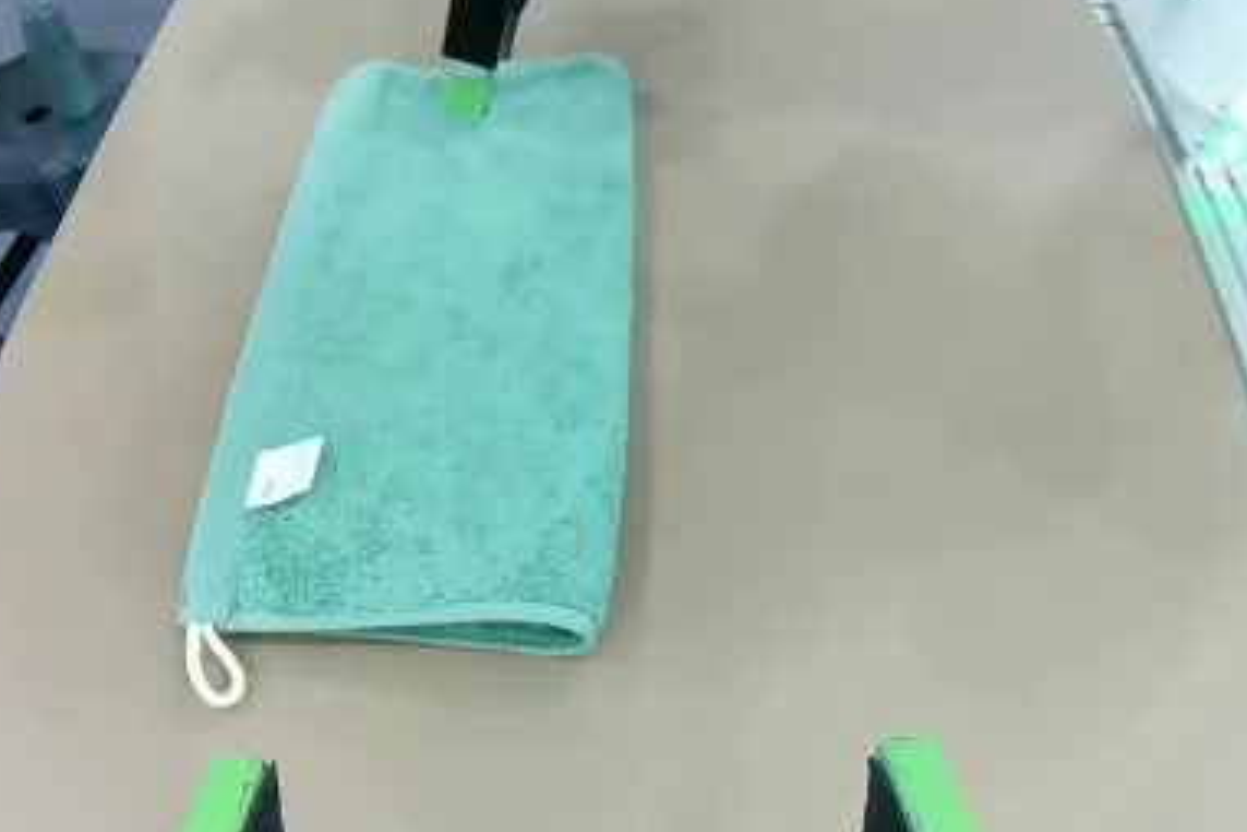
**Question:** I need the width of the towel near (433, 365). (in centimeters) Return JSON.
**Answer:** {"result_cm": 17.5}

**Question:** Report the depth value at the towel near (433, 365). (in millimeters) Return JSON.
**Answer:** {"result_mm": 516}

